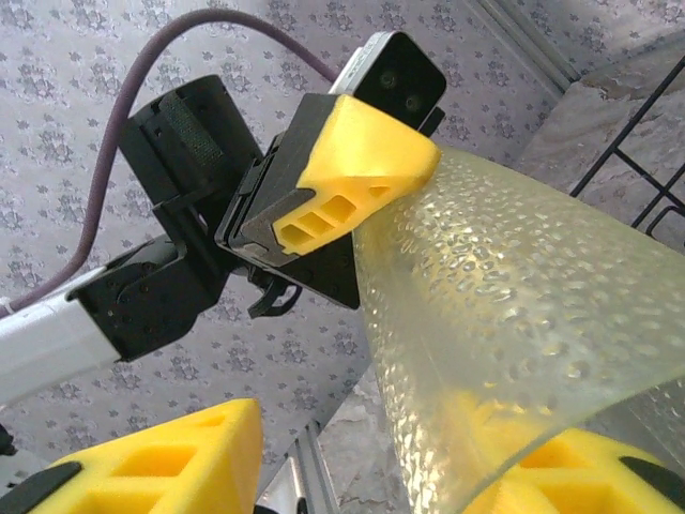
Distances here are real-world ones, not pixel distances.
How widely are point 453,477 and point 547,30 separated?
2.582 ft

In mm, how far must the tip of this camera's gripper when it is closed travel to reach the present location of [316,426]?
661

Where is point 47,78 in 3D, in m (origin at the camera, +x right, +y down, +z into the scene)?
(-0.399, -0.241, 0.557)

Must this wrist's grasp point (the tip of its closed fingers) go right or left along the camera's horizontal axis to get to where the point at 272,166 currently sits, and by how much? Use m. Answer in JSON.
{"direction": "left", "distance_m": 0.027}

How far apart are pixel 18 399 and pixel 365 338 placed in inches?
20.15

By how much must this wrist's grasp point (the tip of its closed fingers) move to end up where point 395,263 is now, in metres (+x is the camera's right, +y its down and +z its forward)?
(0.012, -0.034, 0.015)

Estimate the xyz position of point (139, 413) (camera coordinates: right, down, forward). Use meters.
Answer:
(-0.321, 0.245, 0.651)

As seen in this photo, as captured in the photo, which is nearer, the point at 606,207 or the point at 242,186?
the point at 242,186

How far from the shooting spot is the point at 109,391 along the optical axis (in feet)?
2.086

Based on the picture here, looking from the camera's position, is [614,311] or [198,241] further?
[198,241]

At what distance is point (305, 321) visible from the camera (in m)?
0.690

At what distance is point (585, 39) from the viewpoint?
0.633m

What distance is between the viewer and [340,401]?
0.724 metres

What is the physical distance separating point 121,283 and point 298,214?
16.6 centimetres

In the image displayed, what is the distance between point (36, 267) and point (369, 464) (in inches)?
20.92

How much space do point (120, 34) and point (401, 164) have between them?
0.620 m

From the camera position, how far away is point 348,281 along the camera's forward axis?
195 millimetres

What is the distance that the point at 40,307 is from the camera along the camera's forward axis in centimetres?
25.7

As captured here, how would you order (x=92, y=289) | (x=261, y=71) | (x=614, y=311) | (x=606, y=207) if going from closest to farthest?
(x=614, y=311) → (x=92, y=289) → (x=606, y=207) → (x=261, y=71)

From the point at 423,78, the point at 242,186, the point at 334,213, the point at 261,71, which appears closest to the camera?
the point at 334,213

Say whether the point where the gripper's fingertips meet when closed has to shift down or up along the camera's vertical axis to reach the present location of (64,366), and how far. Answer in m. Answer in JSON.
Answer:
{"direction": "down", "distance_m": 0.035}

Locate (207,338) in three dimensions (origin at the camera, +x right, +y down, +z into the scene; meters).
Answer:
(-0.216, 0.128, 0.657)

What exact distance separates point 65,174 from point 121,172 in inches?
2.87

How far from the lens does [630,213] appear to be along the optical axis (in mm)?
412

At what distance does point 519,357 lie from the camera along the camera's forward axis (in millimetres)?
65

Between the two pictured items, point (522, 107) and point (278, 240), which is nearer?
point (278, 240)

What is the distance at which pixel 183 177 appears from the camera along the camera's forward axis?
23.3 centimetres
